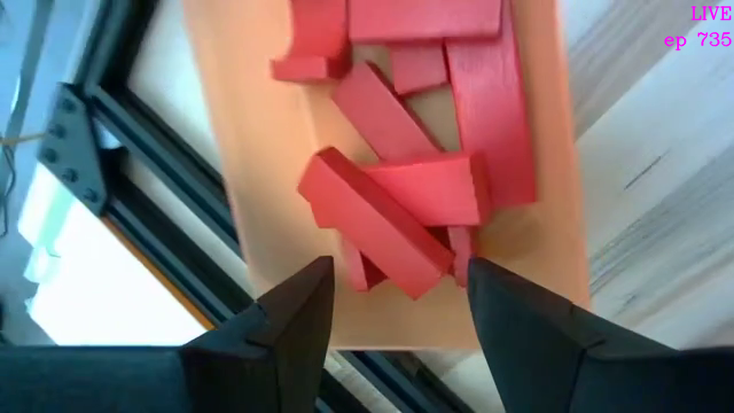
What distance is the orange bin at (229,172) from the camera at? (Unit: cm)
15.1

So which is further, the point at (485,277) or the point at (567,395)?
point at (485,277)

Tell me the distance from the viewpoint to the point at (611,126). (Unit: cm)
15.9

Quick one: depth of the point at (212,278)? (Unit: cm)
24.5

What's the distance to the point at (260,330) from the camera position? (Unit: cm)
6.3

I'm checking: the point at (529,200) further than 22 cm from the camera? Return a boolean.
false

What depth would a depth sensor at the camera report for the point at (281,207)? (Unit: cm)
17.7

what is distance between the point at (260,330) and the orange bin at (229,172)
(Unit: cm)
10.2

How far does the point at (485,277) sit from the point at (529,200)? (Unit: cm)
8.3

